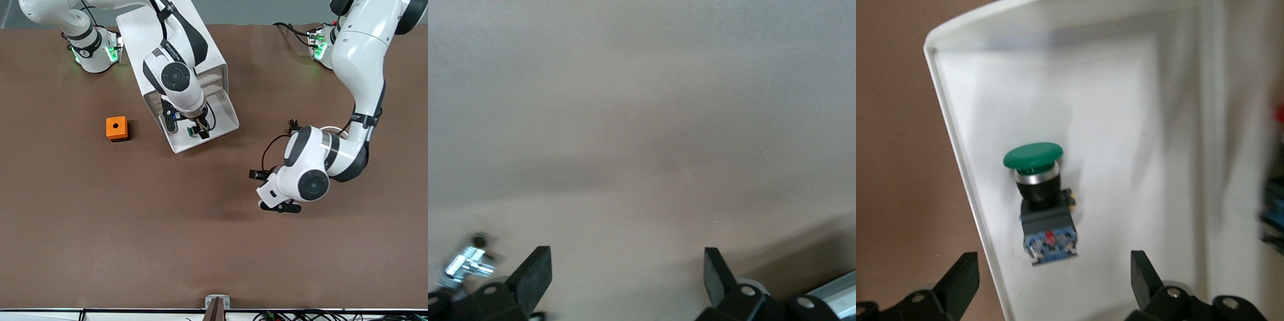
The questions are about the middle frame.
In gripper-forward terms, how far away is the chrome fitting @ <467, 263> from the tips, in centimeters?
About 8.4 cm, forward only.
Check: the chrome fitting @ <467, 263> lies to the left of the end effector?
yes
